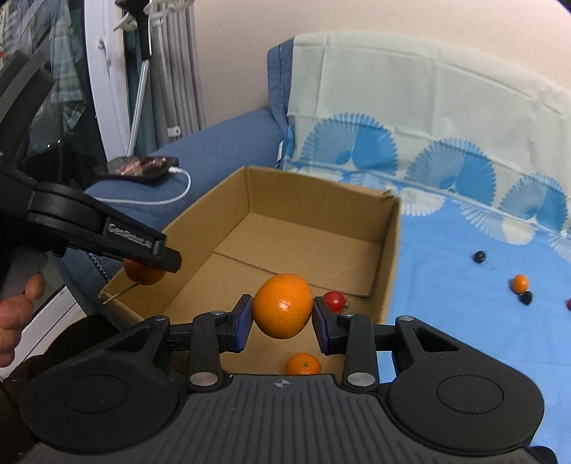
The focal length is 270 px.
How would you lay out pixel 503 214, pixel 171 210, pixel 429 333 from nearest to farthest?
1. pixel 429 333
2. pixel 171 210
3. pixel 503 214

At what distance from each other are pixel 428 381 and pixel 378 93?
713 mm

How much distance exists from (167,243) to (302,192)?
0.244 metres

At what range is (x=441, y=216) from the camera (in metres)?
0.558

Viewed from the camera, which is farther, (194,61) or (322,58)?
(194,61)

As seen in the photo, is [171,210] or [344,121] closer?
[171,210]

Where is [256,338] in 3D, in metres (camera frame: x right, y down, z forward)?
(-0.034, 0.127, 0.322)

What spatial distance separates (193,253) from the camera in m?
0.396

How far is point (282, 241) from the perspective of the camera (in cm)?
46.7

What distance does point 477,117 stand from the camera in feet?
1.649

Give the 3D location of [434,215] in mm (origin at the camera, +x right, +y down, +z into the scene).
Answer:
(362, -57, 564)

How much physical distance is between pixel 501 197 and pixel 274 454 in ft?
2.659

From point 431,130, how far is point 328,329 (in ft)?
2.223

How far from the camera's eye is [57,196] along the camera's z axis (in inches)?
3.39

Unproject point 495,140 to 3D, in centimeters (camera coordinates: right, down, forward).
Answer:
(56.0, -26.0, 50.2)

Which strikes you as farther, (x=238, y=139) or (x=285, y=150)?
(x=285, y=150)

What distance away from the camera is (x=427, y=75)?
0.515 meters

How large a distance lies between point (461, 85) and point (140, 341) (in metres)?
0.780

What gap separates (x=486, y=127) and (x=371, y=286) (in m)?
0.552

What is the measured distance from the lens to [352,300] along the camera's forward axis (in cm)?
36.3

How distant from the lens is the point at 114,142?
93.2cm

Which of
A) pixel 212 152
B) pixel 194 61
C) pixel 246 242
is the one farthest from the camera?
pixel 194 61

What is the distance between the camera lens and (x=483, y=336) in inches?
12.30
